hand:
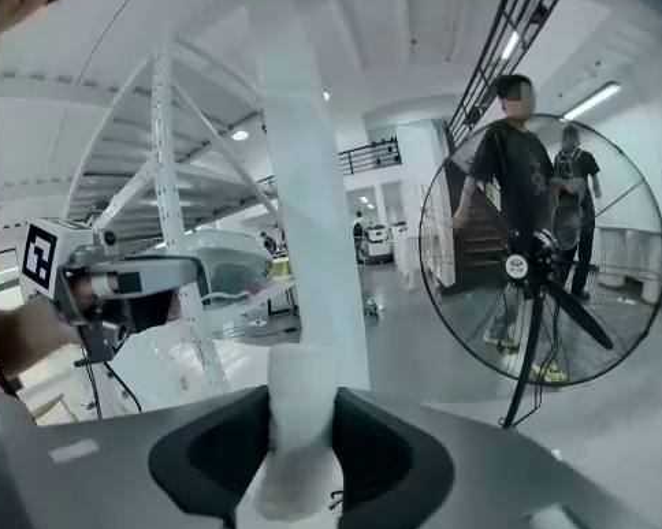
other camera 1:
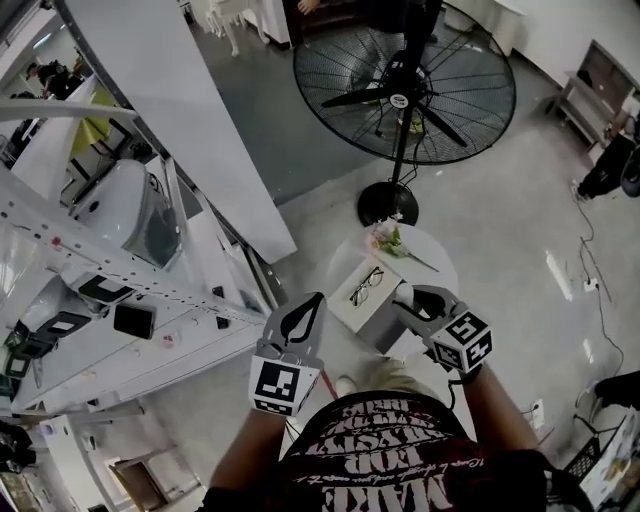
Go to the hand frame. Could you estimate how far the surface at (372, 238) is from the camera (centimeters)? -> Approx. 537.2 centimeters
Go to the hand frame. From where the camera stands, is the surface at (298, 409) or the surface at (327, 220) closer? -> The surface at (298, 409)
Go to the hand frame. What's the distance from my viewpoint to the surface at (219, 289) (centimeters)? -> Approx. 55.1 centimeters
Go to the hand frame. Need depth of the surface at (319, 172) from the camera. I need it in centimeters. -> Approx. 73.4 centimeters
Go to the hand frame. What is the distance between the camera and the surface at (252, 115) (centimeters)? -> Approx. 87.6 centimeters
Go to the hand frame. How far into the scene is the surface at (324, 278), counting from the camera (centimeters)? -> Approx. 78.5 centimeters
